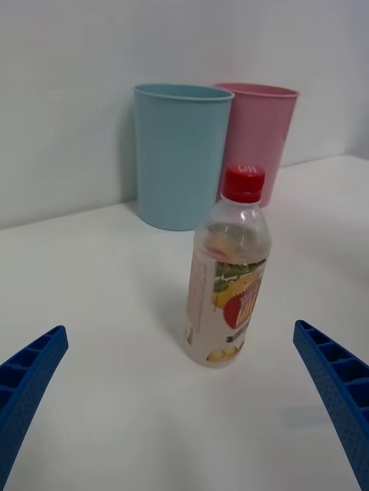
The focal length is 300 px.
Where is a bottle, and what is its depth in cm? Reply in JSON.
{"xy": [230, 256], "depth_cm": 24.3}
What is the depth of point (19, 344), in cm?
33.4
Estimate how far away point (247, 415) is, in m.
0.28
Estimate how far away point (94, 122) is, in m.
0.51
